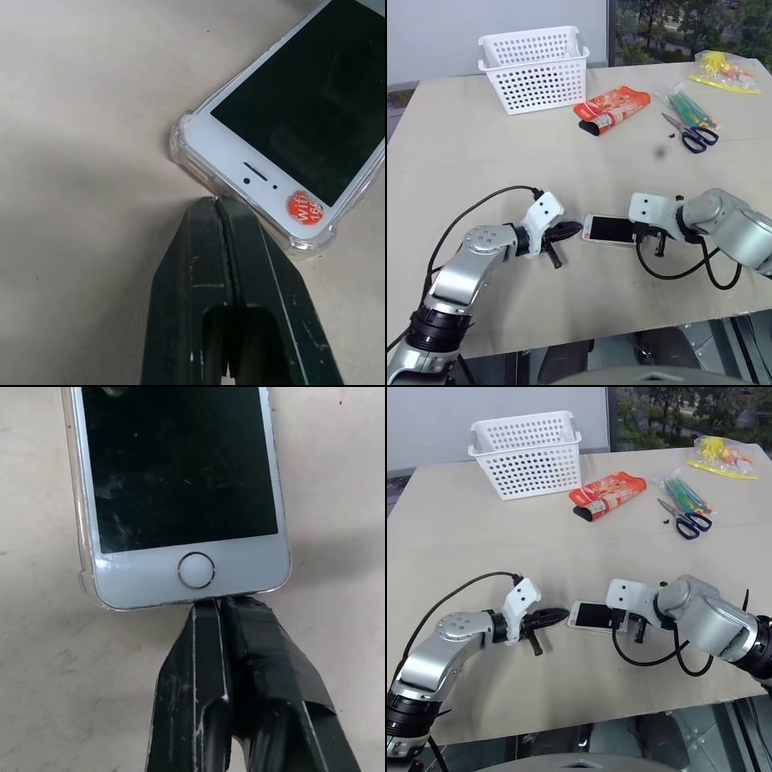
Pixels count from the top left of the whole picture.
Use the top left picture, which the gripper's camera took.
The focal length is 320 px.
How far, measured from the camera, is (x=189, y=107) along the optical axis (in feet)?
0.380

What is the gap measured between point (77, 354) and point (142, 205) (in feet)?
0.145

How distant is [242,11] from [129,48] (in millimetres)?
55

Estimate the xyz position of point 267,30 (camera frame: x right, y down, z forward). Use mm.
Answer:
(32, -70, 135)

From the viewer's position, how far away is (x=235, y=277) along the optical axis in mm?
61

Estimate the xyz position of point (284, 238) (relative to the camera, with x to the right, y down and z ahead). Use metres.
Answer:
(0.027, 0.014, 0.094)

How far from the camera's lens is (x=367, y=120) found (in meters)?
0.113

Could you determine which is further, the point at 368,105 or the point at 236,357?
the point at 368,105

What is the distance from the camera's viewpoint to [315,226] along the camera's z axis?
0.095m

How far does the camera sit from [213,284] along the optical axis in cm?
5.8

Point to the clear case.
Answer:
[186, 146]

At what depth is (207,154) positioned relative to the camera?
102 millimetres

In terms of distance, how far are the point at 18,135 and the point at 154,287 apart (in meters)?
0.073

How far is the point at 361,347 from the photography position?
0.090 m

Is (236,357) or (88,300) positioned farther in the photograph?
(88,300)

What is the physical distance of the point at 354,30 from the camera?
0.427 ft

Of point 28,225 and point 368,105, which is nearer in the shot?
point 28,225

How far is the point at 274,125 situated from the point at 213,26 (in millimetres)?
58
